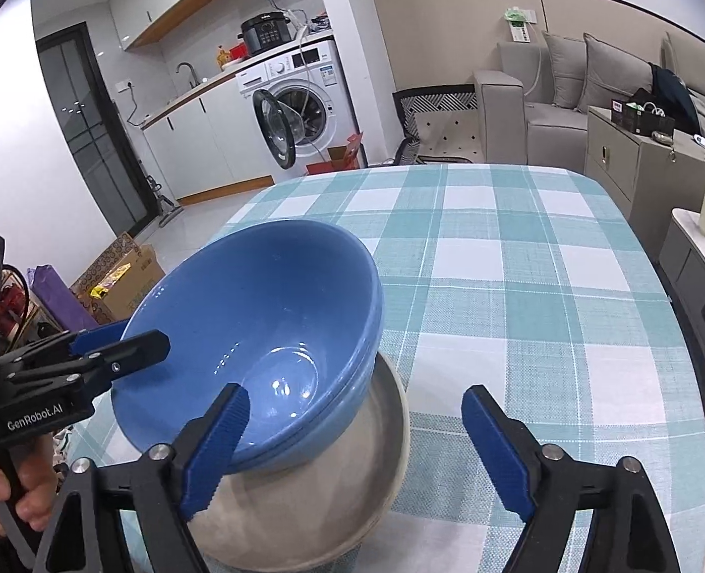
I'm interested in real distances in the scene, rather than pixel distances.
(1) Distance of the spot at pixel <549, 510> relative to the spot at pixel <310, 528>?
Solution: 16.1 cm
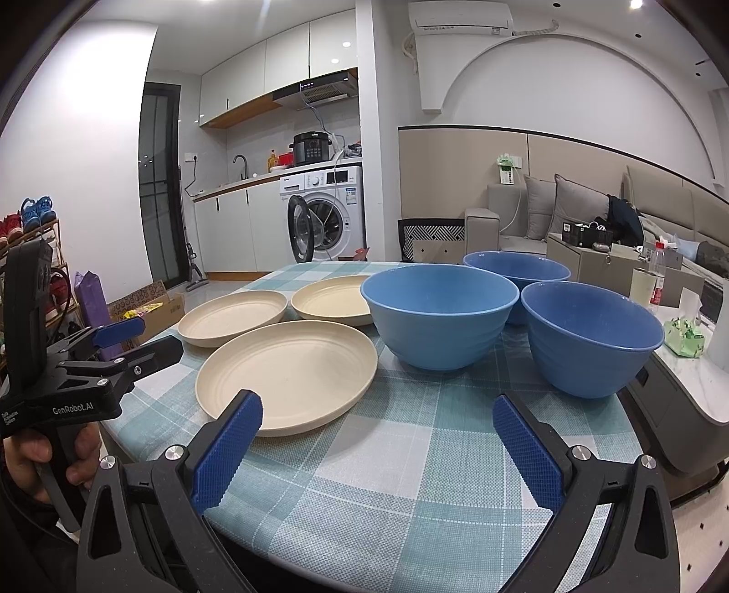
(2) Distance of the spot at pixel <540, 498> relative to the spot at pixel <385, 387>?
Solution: 21.8 cm
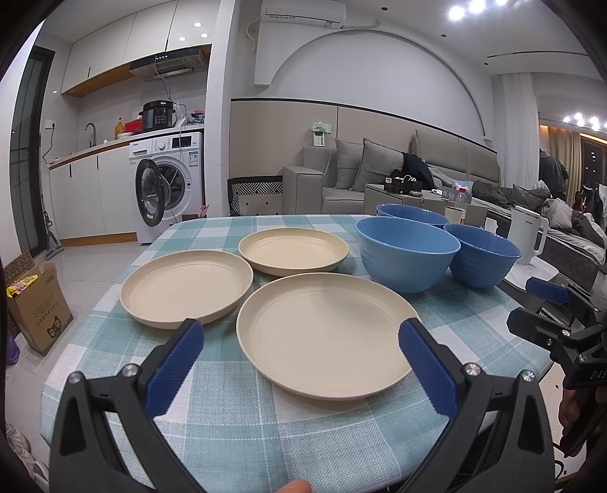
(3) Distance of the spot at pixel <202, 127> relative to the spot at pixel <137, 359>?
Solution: 170.6 cm
